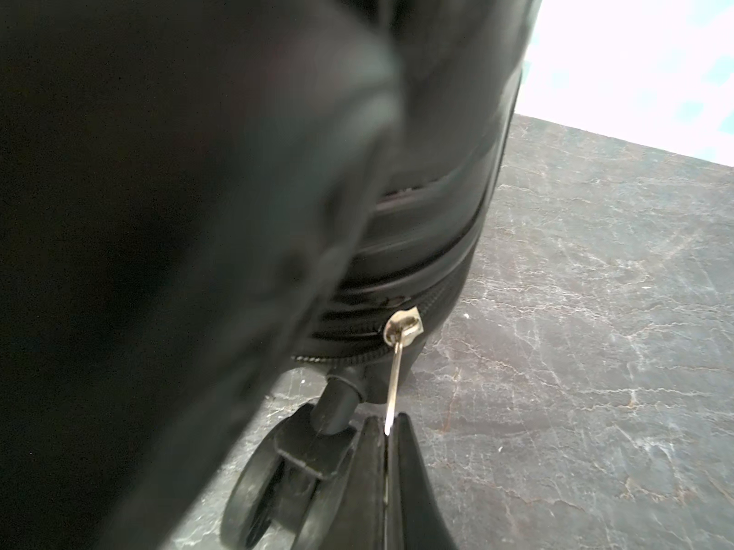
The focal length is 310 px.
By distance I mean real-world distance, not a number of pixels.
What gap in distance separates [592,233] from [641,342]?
119mm

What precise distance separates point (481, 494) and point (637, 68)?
1.780 feet

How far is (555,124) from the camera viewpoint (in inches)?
17.62

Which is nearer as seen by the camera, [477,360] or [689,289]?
[477,360]

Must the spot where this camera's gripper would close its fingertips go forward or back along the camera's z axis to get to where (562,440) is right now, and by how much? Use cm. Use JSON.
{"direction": "forward", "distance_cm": 9.3}

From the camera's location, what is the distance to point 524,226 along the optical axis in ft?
1.01

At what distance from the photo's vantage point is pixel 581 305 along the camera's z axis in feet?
0.83

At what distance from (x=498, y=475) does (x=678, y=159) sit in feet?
1.68

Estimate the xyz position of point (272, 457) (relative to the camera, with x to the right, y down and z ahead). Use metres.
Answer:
(-0.042, 0.077, 0.146)

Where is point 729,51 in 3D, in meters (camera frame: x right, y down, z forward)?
(0.459, -0.264, 0.354)

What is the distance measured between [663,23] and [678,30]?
2.1 cm

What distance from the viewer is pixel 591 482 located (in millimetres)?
176

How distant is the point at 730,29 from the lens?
1.125 ft

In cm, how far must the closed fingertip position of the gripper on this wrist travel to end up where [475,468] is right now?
11.5

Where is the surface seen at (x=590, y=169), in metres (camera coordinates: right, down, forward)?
(0.290, -0.128, 0.380)

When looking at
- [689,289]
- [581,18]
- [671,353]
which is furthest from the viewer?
[581,18]

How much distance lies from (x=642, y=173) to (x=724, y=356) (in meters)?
0.25

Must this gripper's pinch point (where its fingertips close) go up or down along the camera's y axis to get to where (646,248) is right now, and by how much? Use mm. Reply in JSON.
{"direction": "up", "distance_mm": 74}

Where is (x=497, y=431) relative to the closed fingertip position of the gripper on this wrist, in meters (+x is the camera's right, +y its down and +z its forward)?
(0.075, 0.043, 0.095)

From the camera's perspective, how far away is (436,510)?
65 mm

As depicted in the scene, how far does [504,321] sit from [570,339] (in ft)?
0.17

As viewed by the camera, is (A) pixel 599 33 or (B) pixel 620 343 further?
(A) pixel 599 33

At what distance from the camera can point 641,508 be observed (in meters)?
0.17

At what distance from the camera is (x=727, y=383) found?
216 millimetres

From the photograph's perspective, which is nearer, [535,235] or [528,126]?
[535,235]

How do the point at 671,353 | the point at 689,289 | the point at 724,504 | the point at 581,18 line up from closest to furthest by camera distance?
1. the point at 724,504
2. the point at 671,353
3. the point at 689,289
4. the point at 581,18

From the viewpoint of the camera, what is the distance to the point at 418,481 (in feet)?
0.24
